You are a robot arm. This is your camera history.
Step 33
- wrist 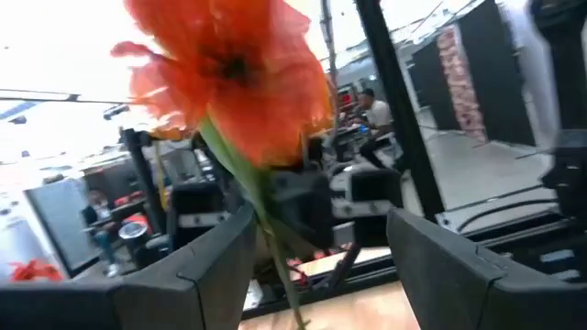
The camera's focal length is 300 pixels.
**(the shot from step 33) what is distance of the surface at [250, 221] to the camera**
The surface at [250, 221] is at a depth of 9 cm.

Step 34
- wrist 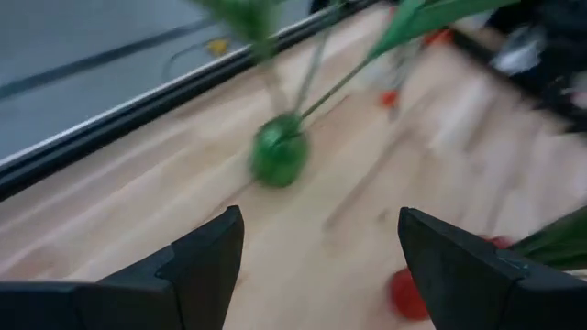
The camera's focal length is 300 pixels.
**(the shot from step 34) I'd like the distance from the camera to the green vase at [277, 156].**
Seen from the camera, the green vase at [277, 156] lies at a depth of 31 cm.

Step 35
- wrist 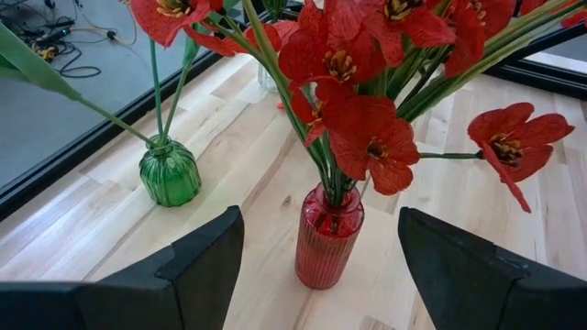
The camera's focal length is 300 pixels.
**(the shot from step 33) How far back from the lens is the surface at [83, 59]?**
The range from the camera to the surface at [83, 59] is 323 cm.

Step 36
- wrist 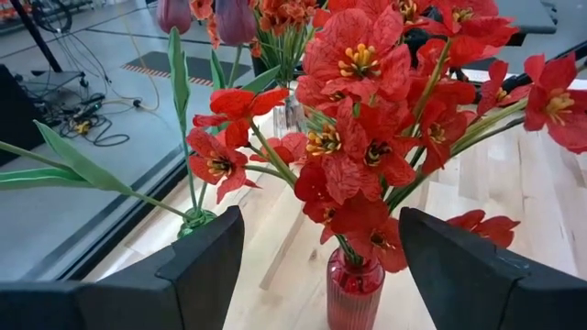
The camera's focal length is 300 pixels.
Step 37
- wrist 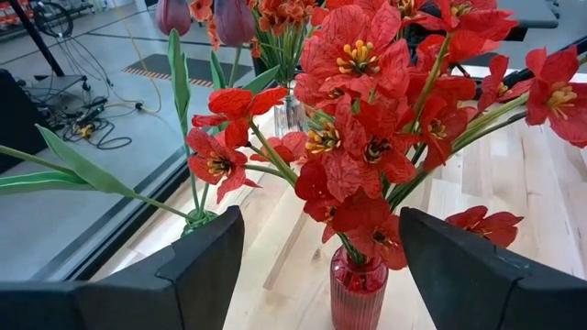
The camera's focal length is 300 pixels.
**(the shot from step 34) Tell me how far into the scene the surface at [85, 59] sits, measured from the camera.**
Measured from the camera, the surface at [85, 59] is 145 cm away.

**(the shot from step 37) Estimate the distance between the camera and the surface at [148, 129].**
The distance from the camera to the surface at [148, 129] is 229 cm.

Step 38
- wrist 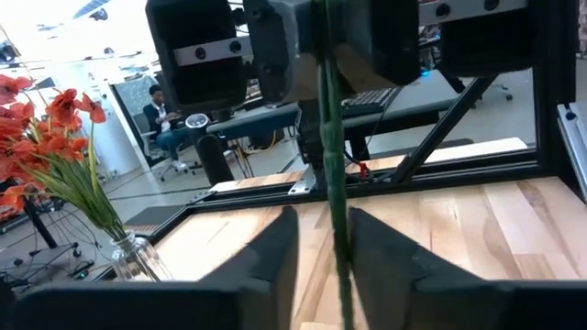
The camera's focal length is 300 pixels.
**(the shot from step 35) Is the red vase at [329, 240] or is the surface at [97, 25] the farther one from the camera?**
Seen from the camera, of the red vase at [329, 240] and the surface at [97, 25] the further one is the surface at [97, 25].

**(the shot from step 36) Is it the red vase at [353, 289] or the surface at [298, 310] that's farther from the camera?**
Comparing the surface at [298, 310] and the red vase at [353, 289], the more distant object is the surface at [298, 310].

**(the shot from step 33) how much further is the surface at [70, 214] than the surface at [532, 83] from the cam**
The offset in depth of the surface at [70, 214] relative to the surface at [532, 83] is 148 cm.

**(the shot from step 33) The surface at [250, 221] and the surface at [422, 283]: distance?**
The direct distance between the surface at [250, 221] and the surface at [422, 283] works out to 5 cm.

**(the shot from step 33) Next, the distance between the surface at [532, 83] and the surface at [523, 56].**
The surface at [532, 83] and the surface at [523, 56] sit about 30 cm from each other.

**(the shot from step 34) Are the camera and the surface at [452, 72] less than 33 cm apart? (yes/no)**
no

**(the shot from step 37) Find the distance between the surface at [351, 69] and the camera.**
The distance from the camera to the surface at [351, 69] is 11 cm.

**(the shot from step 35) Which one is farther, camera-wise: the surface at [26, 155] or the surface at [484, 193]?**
Of the surface at [26, 155] and the surface at [484, 193], the more remote from the camera is the surface at [26, 155].

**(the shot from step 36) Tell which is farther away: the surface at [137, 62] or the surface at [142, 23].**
Of the surface at [137, 62] and the surface at [142, 23], the more remote from the camera is the surface at [142, 23].

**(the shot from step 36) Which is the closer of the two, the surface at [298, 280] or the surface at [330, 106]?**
The nearer to the camera, of the surface at [298, 280] and the surface at [330, 106], is the surface at [330, 106].

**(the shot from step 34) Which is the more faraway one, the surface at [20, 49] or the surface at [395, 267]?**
Of the surface at [20, 49] and the surface at [395, 267], the more distant from the viewpoint is the surface at [20, 49].

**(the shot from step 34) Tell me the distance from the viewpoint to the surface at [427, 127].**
Relative to the camera, the surface at [427, 127] sits at a depth of 47 cm.

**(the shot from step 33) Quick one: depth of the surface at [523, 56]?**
The camera is separated from the surface at [523, 56] by 302 cm.

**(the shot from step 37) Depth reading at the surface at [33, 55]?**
From the lens, the surface at [33, 55] is about 346 cm away.

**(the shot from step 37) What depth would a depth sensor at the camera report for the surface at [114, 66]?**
Along the camera's viewing axis, the surface at [114, 66] is 330 cm out.

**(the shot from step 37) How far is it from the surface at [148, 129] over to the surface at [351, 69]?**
The vector from the surface at [148, 129] to the surface at [351, 69] has a length of 249 cm.

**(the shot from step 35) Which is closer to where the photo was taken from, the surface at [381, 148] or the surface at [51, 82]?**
Weighing the surface at [381, 148] against the surface at [51, 82] for camera distance, the nearer is the surface at [381, 148].

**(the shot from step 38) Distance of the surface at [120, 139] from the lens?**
The surface at [120, 139] appears at a camera distance of 500 cm.

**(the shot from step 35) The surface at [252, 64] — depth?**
The depth of the surface at [252, 64] is 59 cm.

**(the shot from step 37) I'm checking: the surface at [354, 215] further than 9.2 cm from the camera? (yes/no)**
yes

